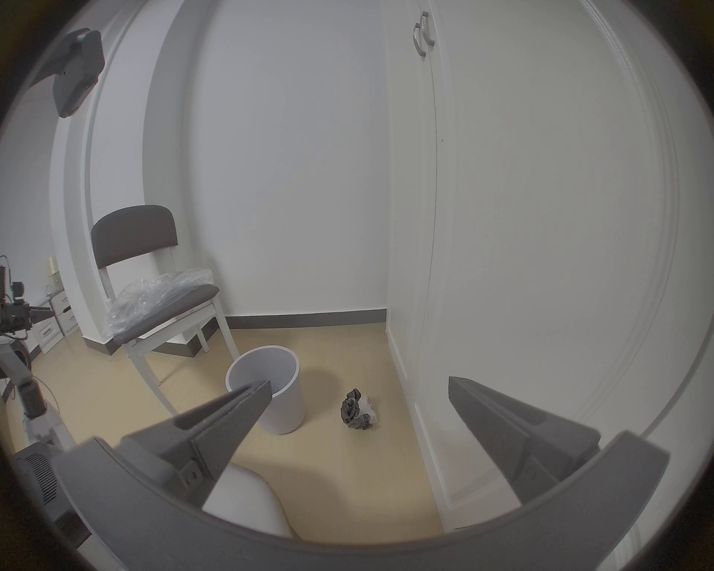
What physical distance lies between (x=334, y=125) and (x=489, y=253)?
914 millimetres

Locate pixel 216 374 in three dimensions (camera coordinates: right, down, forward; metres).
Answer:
(-0.669, 0.418, 0.743)

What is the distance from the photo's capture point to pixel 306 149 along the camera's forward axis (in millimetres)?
763

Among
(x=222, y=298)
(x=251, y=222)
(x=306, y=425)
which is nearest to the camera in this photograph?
(x=306, y=425)

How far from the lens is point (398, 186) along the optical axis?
56.2 centimetres

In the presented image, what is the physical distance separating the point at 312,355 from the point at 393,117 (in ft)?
3.394

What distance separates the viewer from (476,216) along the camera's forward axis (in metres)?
0.229

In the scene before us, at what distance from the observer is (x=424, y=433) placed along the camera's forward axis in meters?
0.412

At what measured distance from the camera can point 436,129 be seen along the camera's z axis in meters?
0.279

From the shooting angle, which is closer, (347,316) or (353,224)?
(353,224)

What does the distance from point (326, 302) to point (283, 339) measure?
31.9cm

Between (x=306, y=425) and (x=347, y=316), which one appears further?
(x=347, y=316)

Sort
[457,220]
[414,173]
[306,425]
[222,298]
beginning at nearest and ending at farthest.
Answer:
[457,220], [414,173], [306,425], [222,298]

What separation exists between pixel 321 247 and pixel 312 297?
0.936 feet

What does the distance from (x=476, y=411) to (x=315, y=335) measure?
1.055 meters

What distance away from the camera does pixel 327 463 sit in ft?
1.465

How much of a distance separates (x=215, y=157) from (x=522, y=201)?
3.909 ft

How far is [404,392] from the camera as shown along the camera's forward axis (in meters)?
0.668

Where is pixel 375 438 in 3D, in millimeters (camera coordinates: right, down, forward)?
(62, 492, 524)

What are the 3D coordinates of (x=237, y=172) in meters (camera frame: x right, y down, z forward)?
(-0.586, -0.559, 0.765)

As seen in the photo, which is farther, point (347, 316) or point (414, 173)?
point (347, 316)

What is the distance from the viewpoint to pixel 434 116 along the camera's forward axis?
0.272 meters

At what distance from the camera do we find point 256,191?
814 millimetres
